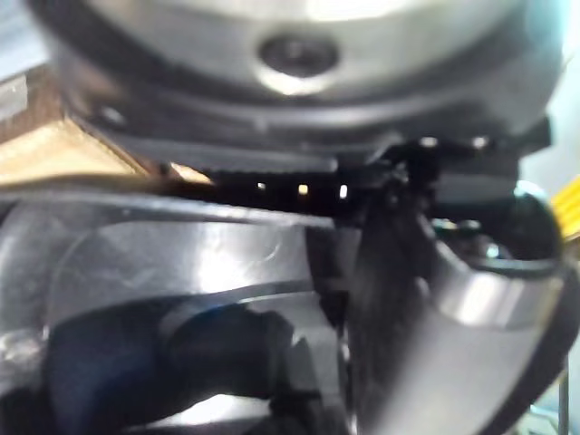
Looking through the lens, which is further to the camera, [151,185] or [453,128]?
[151,185]

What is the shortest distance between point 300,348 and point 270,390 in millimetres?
19

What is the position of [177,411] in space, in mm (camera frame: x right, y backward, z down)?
(-45, -97, 64)

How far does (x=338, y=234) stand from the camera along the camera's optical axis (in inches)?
3.56

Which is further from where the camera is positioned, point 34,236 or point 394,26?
point 34,236

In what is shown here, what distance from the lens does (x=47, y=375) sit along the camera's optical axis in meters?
0.092

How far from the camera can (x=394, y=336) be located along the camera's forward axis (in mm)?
56

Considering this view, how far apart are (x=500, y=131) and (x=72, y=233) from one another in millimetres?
120

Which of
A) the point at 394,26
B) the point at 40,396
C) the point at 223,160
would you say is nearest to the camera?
the point at 394,26

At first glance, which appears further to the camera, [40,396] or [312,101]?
[40,396]

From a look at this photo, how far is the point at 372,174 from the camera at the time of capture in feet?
0.224

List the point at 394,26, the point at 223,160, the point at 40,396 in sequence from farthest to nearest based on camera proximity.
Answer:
the point at 40,396 → the point at 223,160 → the point at 394,26

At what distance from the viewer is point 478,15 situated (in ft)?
0.142

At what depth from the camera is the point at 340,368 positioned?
0.094 metres

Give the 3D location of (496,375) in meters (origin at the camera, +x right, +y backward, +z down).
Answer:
(0.039, -0.055, 0.029)

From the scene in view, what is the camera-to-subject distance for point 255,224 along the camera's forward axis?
93mm

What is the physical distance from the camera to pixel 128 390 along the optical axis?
94 millimetres

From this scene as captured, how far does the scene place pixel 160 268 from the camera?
0.092 m

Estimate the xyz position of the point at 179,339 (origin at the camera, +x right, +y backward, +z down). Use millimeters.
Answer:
(-44, -96, 37)

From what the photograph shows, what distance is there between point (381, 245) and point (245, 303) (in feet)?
0.180

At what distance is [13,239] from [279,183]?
0.085 metres

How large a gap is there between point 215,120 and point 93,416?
4.27 inches

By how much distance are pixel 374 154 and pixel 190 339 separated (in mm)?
87
